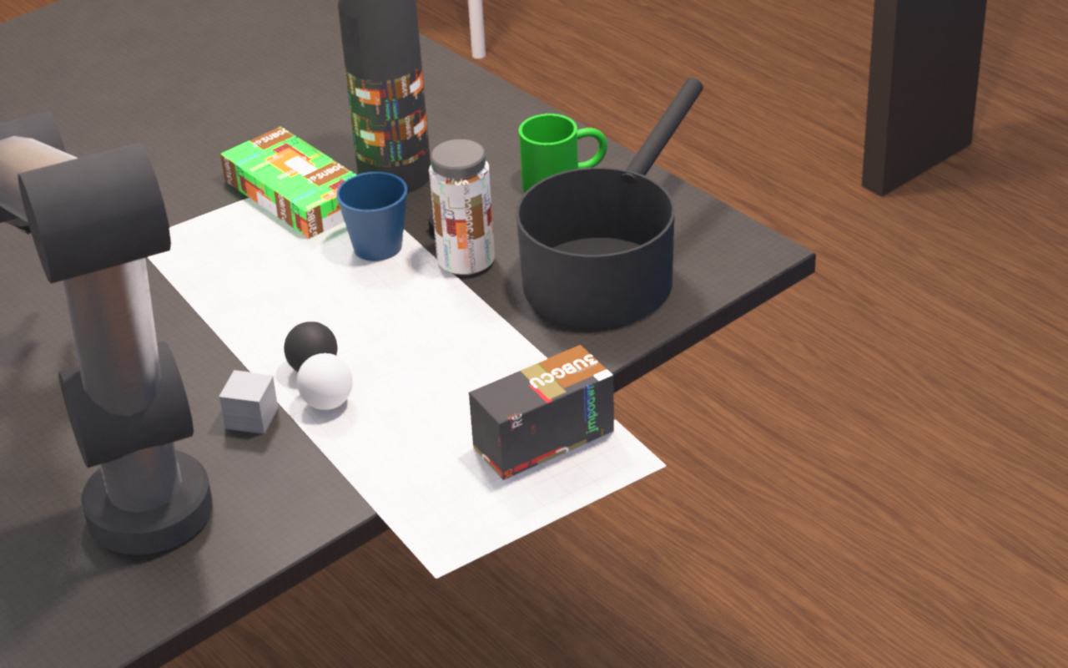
Comparing the mug near (553, 147) and the box near (541, 412), the smaller distance from the camera belongs to the box.
Comparing the jar near (461, 206) and pixel (432, 68), the smaller distance from the camera belongs to the jar near (461, 206).
Comparing pixel (395, 252) and pixel (518, 427), the smaller distance from the camera belongs to pixel (518, 427).
In this photo, of pixel (961, 4) and pixel (638, 154), the more distant one is pixel (961, 4).
The camera sees the ball near (308, 343) at a depth of 2.01 m.
